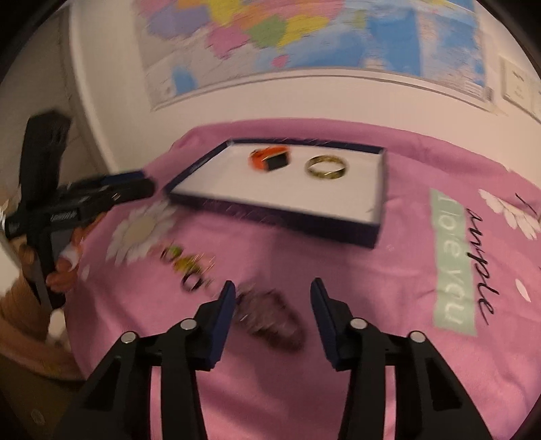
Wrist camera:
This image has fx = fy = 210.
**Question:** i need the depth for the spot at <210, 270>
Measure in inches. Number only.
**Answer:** 7.8

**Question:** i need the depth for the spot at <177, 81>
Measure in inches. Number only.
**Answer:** 17.4

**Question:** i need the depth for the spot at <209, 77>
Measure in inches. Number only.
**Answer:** 15.8

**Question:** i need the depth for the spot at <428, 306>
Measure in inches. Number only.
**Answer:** 5.0

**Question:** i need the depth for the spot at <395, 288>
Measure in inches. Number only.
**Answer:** 5.9

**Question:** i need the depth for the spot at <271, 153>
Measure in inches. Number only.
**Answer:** 13.6

